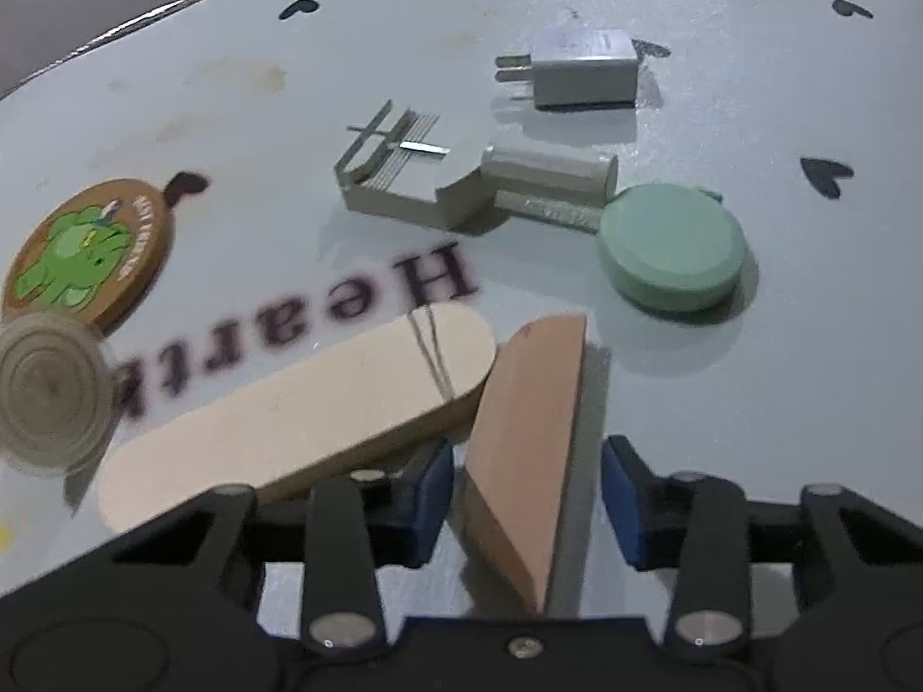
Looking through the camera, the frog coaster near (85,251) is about 22.3 cm away.
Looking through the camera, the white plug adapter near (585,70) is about 25.1 cm away.
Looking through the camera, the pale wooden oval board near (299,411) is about 16.8 cm away.
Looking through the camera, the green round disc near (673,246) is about 19.3 cm away.
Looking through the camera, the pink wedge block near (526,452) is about 15.5 cm away.
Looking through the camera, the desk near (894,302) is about 19.3 cm away.
